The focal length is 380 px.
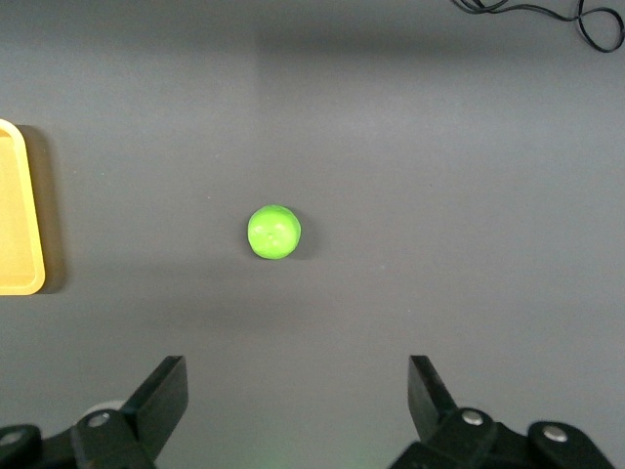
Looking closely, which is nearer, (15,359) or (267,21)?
(267,21)

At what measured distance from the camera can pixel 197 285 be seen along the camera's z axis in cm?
60.0

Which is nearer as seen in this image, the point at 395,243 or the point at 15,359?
the point at 395,243

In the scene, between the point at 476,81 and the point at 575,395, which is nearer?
the point at 476,81

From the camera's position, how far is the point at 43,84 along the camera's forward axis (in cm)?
54.3

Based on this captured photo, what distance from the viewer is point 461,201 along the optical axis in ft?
1.878

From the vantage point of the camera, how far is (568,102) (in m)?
0.544

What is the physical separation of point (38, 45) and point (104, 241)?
0.958ft

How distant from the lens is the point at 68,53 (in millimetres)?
534

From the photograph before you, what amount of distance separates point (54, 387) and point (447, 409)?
2.438 feet

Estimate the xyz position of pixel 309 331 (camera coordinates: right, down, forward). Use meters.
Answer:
(-0.010, 0.156, 0.615)

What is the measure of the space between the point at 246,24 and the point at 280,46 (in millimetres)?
56

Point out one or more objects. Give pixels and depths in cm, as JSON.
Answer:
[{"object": "apple", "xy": [274, 232], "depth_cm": 50.8}]

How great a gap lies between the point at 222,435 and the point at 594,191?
2.369 ft

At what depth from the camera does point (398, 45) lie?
531mm

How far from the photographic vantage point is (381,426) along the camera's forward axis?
64.8cm

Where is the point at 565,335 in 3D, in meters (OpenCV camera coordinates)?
(0.411, 0.163, 0.613)

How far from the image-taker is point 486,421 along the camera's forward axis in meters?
0.102
